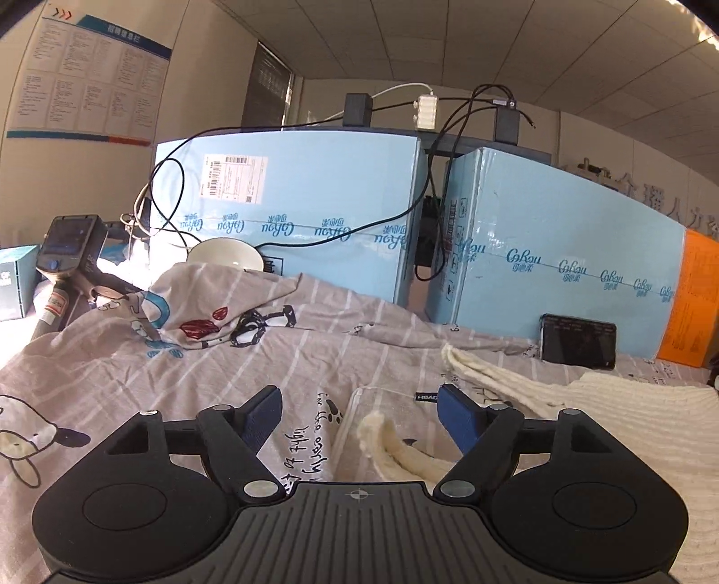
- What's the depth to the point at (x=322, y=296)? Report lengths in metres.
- ~0.44m
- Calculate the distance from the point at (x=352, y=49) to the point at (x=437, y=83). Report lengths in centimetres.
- ~121cm
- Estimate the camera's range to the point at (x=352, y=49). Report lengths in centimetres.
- ~275cm
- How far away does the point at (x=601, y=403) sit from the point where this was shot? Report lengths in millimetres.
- ~281mm
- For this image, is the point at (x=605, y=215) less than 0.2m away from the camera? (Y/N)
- N
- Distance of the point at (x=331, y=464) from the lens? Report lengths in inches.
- ~8in
